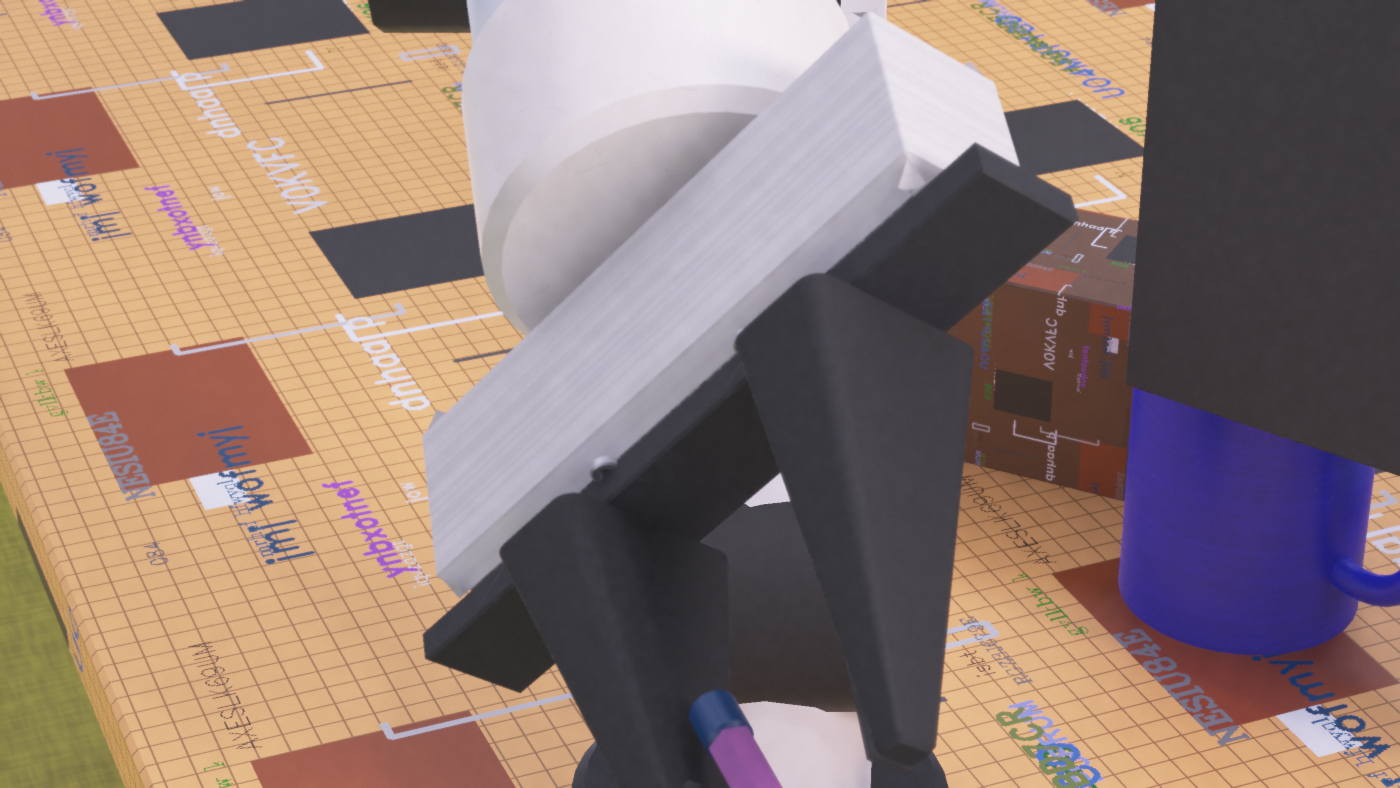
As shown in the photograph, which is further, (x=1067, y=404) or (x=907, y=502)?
(x=1067, y=404)

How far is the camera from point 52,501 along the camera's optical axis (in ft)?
3.261

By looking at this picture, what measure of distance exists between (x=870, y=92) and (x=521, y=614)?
0.104 meters

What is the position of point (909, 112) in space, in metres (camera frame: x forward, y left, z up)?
(0.415, -0.030, 0.040)

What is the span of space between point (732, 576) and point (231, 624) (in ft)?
0.857

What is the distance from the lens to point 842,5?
0.691 meters

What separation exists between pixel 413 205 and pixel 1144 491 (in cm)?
41.0

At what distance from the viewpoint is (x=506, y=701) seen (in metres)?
0.887

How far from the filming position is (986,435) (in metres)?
1.006

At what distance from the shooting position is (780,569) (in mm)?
720

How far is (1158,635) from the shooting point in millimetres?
918

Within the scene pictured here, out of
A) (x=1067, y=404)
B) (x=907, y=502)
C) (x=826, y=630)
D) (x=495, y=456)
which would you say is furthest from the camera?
(x=1067, y=404)

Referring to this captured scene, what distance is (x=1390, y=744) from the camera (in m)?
0.866

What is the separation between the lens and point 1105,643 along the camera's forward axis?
914 mm

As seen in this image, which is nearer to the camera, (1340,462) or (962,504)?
(1340,462)

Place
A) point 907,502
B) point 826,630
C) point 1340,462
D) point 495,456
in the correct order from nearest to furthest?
point 907,502 → point 495,456 → point 826,630 → point 1340,462

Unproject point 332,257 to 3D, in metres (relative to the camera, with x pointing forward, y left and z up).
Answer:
(1.163, 0.148, 0.055)

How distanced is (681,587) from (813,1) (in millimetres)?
100

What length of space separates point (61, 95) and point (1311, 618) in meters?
0.662

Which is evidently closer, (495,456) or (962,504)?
(495,456)

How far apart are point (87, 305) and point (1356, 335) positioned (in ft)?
1.777

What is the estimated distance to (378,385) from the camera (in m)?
1.067

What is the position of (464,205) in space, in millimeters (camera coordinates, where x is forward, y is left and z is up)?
(1206, 98, 79)
